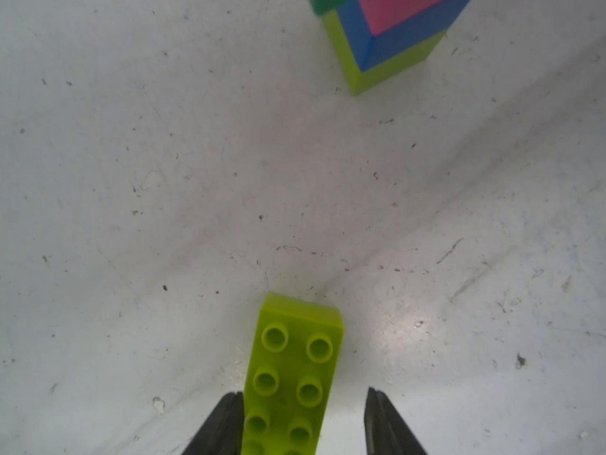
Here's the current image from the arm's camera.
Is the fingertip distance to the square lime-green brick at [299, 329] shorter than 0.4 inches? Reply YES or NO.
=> NO
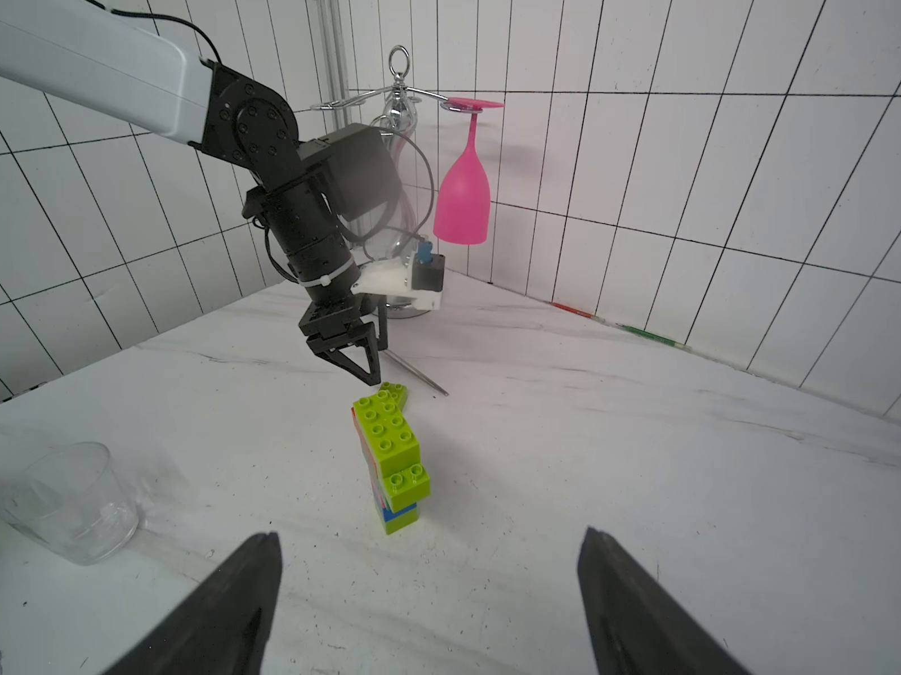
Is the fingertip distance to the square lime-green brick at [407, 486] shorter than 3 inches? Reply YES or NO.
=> NO
